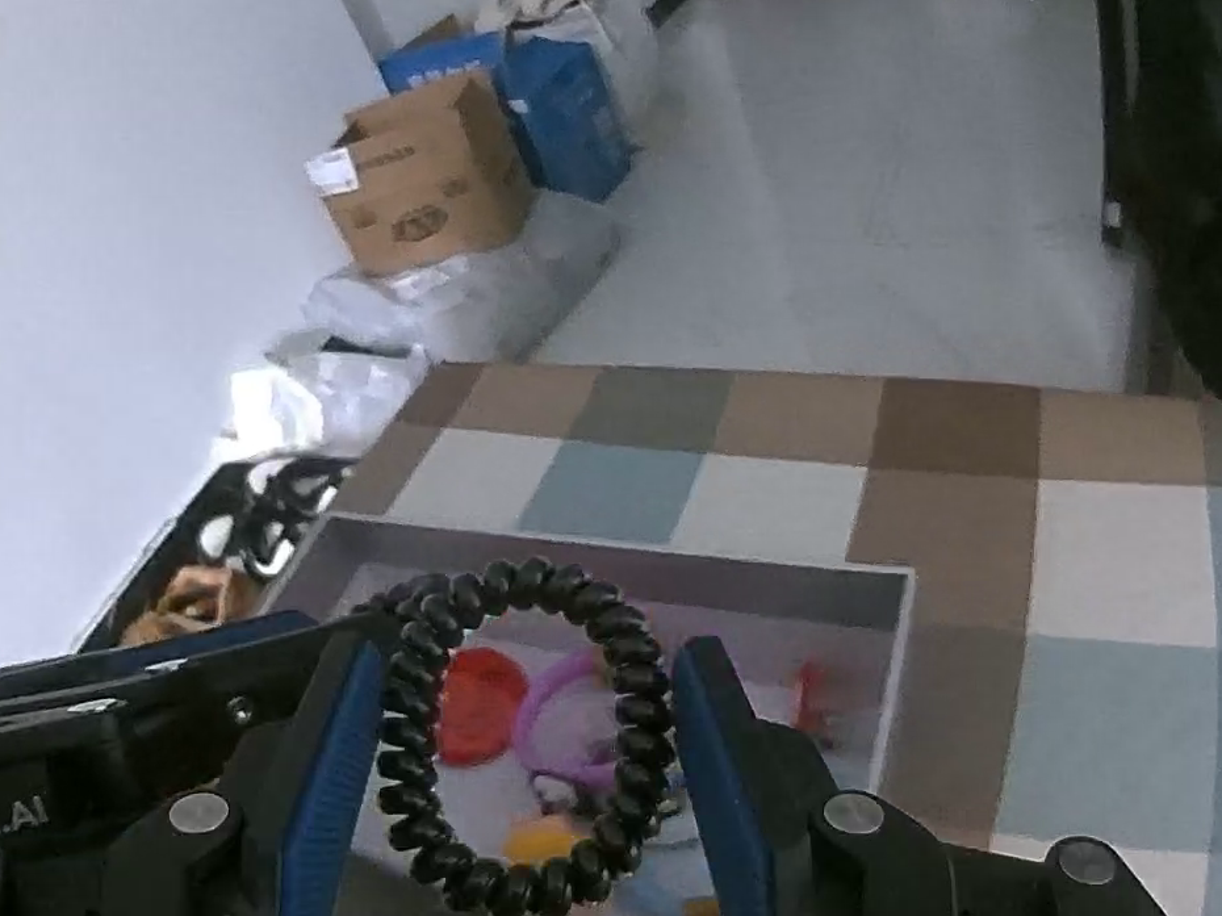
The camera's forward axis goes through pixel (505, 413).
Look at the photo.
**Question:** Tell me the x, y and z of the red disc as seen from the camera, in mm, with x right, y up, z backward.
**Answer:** (-16, -78, -255)

